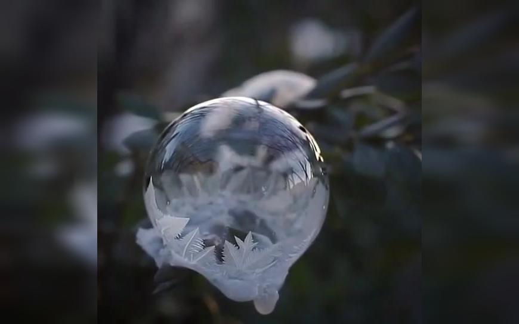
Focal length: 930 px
Input: How wide is the icy dome of bubble where the fingers would close on it?
A: 0.032 meters
B: 0.094 meters
C: 0.055 meters
Output: C
Input: How wide is the soft focus leaf at column 394, row 37, for grasping purposes?
Output: 0.008 meters
Input: What is the distance between the icy dome of bubble at column 235, row 197 and the soft focus leaf at column 394, row 37, measured point to point?
A: 0.149 meters
B: 0.050 meters
C: 0.103 meters
D: 0.072 meters
Output: C
Input: Is it the soft focus leaf at column 394, row 37 or the icy dome of bubble that's closer to the camera?
A: the icy dome of bubble
B: the soft focus leaf
Output: A
